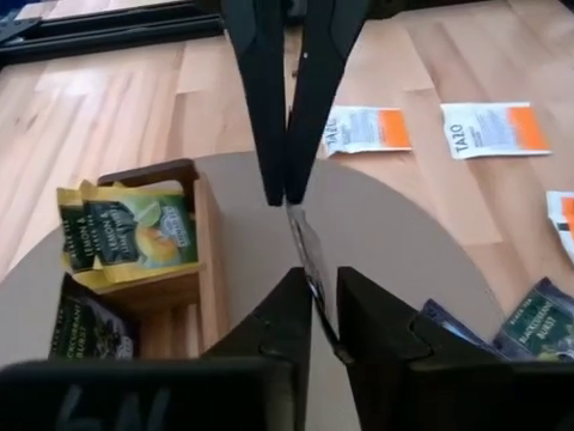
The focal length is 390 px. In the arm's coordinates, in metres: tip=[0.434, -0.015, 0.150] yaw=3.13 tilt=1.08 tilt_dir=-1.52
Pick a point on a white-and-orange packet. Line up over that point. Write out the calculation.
White-and-orange packet: at (493, 128)
Where the gripper would land: (337, 427)
Error right in the picture ≈ 0.161 m
Error up in the picture ≈ 0.236 m
Picture right, in the arm's axes = (cos(yaw), sin(yaw)) = (cos(3.13), sin(3.13)) = (-1.000, 0.012)
Picture up, in the arm's axes = (-sin(yaw), cos(yaw)) = (-0.012, -1.000)
Move = error right · picture right + error up · picture up = 0.161 · (-1.000, 0.012) + 0.236 · (-0.012, -1.000) = (-0.164, -0.234) m
New position = tip + move = (0.434, -0.015) + (-0.164, -0.234) = (0.270, -0.249) m
Length of the move = √((-0.164)² + (-0.234)²) = 0.286 m
Lined up already (within 0.02 m)? 0.286 ≥ 0.02, so no
